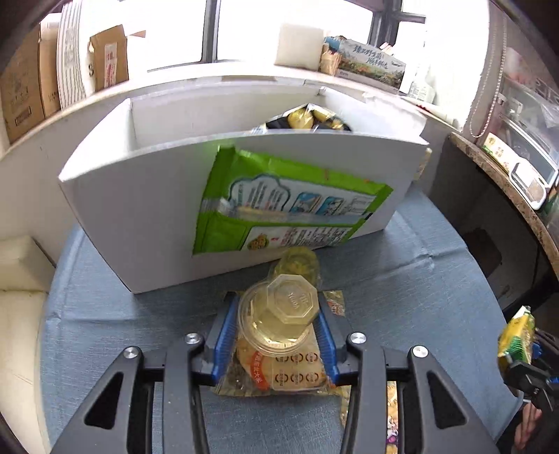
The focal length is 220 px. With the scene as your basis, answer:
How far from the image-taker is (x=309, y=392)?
0.121 metres

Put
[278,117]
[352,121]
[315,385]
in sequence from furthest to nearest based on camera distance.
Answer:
[352,121] → [278,117] → [315,385]

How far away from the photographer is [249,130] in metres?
0.283

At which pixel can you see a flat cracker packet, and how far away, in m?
(294, 373), 0.120 m

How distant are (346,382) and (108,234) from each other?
5.71 inches

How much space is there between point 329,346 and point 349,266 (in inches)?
5.44

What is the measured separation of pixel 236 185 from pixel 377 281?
0.163m

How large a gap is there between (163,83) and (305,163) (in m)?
0.302

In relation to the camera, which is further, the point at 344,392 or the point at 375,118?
the point at 375,118

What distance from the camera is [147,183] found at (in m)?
0.093

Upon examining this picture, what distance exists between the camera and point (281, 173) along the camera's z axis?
4.31 inches

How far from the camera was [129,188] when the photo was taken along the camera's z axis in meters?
0.090

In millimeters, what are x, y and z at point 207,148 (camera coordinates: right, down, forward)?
(-33, -46, 94)

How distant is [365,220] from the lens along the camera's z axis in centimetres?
19.1

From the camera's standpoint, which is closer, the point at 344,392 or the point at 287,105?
the point at 344,392

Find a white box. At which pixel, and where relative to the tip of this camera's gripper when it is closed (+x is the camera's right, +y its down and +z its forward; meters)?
(140,209), offset (-0.075, -0.053, -0.029)

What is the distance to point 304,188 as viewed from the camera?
120mm

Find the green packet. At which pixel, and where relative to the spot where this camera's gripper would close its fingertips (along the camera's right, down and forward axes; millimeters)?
[280, 206], offset (3, -56, -6)

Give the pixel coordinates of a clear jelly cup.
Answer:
(280, 315)

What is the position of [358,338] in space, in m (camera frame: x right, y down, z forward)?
(0.033, 0.039, 0.076)

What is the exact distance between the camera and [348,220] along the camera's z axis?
0.167 m
